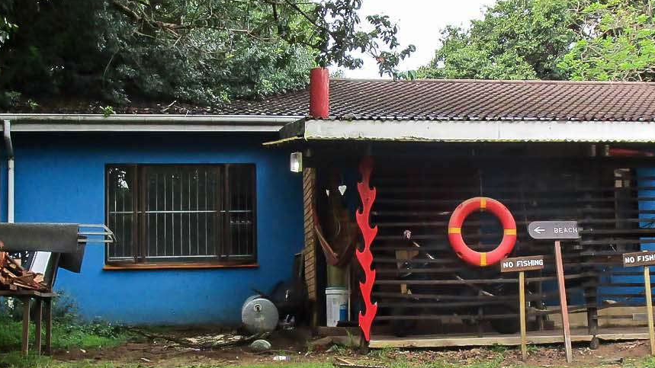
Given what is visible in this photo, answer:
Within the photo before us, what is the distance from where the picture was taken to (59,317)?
42.9 ft

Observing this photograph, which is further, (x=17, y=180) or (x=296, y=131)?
(x=17, y=180)

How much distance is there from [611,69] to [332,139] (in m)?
17.8

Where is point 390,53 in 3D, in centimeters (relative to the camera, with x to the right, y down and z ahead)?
(83, -172, 1376)

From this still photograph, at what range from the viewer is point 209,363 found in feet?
33.6

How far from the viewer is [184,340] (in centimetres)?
1199

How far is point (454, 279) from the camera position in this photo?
11207mm

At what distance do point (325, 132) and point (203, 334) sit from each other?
11.2 ft

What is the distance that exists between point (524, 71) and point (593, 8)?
2.71 m

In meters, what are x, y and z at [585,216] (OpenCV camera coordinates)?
(2.87, 0.36, 11.40)

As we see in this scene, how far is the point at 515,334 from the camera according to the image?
11278 mm

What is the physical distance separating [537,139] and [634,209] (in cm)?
228

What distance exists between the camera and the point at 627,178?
12.6 m

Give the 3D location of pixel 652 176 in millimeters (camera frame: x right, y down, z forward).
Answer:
(3741, -89, 11712)

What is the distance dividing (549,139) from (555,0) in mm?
18716

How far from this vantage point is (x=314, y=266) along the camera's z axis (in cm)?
1274

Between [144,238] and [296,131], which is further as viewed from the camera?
[144,238]

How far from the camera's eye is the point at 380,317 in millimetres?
11110

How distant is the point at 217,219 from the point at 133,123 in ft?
5.56

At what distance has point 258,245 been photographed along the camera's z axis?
13865mm

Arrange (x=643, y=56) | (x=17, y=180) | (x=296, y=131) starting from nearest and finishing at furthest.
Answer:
1. (x=296, y=131)
2. (x=17, y=180)
3. (x=643, y=56)

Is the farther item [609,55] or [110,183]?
[609,55]

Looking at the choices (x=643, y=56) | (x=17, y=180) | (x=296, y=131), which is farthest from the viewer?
(x=643, y=56)
